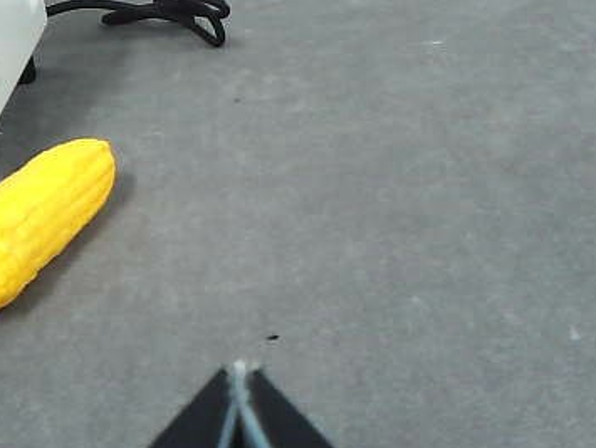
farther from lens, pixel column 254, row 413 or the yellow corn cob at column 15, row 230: yellow corn cob at column 15, row 230
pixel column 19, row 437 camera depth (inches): 11
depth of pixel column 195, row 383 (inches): 11
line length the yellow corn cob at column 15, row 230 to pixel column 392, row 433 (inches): 7
